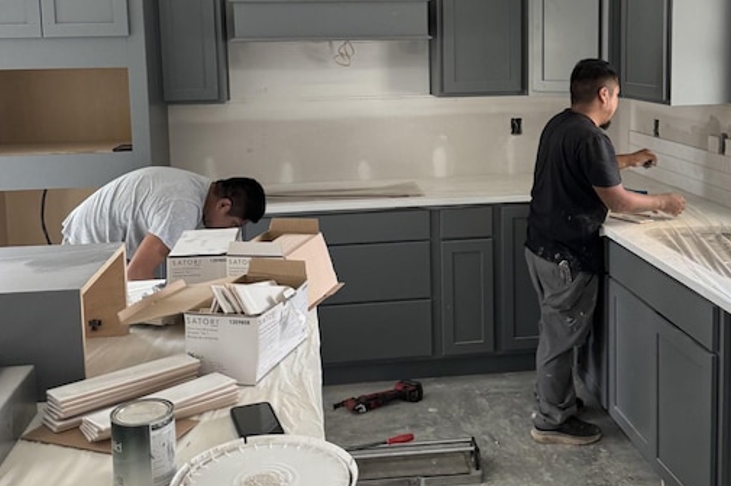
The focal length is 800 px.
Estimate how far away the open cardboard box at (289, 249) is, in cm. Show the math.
Opposite edges: (270, 221), (321, 303)
Real size ~ 29.3 cm
Apparent size = sqrt((321 - 270)**2 + (303 - 221)**2) = 97 px
Distance = focal length * real size / apparent size = 800 * 29.3 / 97 = 241.6 cm
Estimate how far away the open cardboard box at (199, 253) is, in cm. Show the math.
Opposite edges: (165, 270), (240, 270)
Real size ~ 20.7 cm
Apparent size = 240 - 165 = 75 px
Distance = focal length * real size / apparent size = 800 * 20.7 / 75 = 220.8 cm
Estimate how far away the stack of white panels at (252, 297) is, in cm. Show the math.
Opposite edges: (212, 296), (293, 294)
Real size ~ 18.3 cm
Apparent size = sqrt((293 - 212)**2 + (296 - 294)**2) = 81 px
Distance = focal length * real size / apparent size = 800 * 18.3 / 81 = 180.7 cm
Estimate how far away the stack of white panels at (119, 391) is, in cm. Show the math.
Opposite edges: (42, 414), (199, 363)
Real size ~ 33.3 cm
Apparent size = sqrt((199 - 42)**2 + (414 - 363)**2) = 165 px
Distance = focal length * real size / apparent size = 800 * 33.3 / 165 = 161.5 cm
